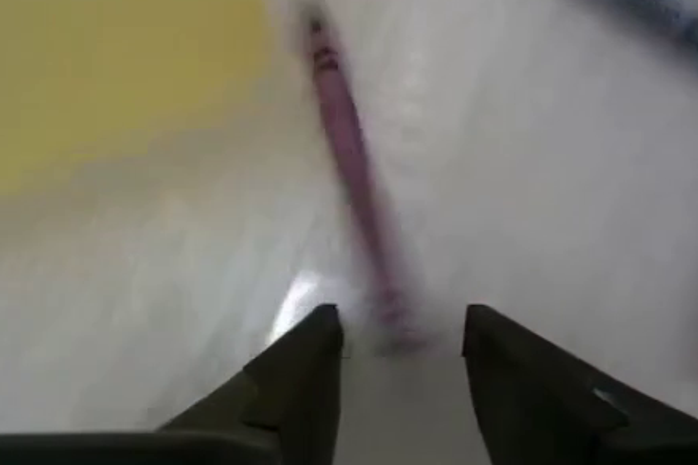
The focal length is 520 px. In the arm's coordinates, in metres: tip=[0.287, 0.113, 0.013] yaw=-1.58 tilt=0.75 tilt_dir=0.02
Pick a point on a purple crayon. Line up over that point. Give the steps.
Purple crayon: pixel (351, 159)
Where the gripper would land: (401, 334)
Gap right in the image ≈ -0.011 m
Gap up in the image ≈ 0.041 m
Image right, in the arm's axes = (cos(yaw), sin(yaw)) = (cos(-1.58), sin(-1.58)) = (-0.009, -1.000)
Image up, in the arm's axes = (-sin(yaw), cos(yaw)) = (1.000, -0.009)
Move = gap right × image right + gap up × image up = -0.011 × (-0.009, -1.000) + 0.041 × (1.000, -0.009) = (0.041, 0.011) m
Goal = tip + move = (0.287, 0.113) + (0.041, 0.011) = (0.328, 0.124) m
Length of the move = √(0.041² + 0.011²) = 0.042 m
Lined up already (within 0.02 m)? 0.042 ≥ 0.02, so no
